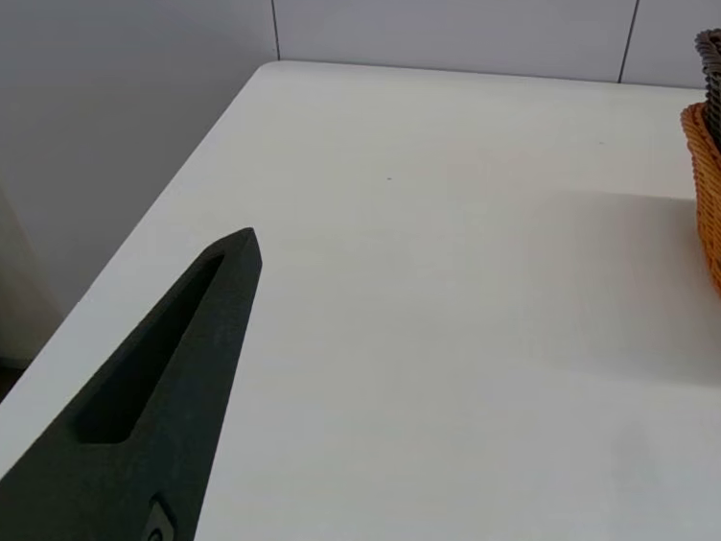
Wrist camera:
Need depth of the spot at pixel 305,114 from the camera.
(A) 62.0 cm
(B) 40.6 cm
(A)
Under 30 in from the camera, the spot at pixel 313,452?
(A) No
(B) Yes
(B)
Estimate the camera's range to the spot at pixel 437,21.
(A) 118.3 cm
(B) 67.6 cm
(B)
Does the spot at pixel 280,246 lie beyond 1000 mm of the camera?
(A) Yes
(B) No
(B)
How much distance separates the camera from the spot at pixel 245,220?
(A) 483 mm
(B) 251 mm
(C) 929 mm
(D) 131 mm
(A)
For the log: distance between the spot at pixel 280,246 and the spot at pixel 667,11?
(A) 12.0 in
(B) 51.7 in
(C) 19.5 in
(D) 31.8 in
(C)
